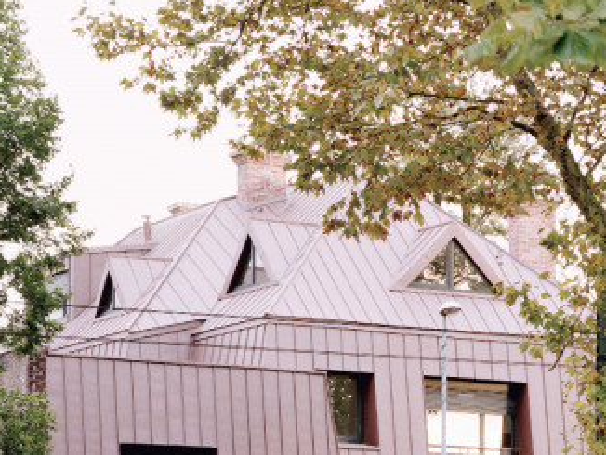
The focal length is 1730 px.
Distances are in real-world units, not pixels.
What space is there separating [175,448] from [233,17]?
14958 millimetres

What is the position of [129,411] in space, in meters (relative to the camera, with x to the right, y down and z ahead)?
(-3.26, 3.45, 32.51)

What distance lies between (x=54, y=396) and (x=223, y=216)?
14.9 metres

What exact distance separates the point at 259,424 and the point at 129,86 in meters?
15.0

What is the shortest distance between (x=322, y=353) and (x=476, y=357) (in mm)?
3666

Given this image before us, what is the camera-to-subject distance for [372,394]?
37.1 meters

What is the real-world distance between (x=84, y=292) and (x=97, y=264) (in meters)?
0.84

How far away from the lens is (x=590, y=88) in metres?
20.9

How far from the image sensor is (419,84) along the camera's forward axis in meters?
19.0

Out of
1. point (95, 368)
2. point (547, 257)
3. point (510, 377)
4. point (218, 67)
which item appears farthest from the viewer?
point (547, 257)

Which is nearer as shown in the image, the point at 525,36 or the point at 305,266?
the point at 525,36

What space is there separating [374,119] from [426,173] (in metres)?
1.21

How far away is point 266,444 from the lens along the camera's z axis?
111 ft

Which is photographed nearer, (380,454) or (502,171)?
(502,171)

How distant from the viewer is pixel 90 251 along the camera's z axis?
4592 centimetres

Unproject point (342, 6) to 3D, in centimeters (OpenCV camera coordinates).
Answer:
(45, -247, 1963)

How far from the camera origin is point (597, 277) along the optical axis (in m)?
21.7

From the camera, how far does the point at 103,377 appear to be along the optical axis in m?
32.4

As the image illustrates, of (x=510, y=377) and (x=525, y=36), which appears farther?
(x=510, y=377)

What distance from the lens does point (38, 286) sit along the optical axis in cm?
2228

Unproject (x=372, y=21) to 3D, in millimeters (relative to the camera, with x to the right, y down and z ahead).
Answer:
(793, -2332, 19821)

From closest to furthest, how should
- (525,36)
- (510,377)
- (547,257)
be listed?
(525,36)
(510,377)
(547,257)

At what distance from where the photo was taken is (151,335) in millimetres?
41514
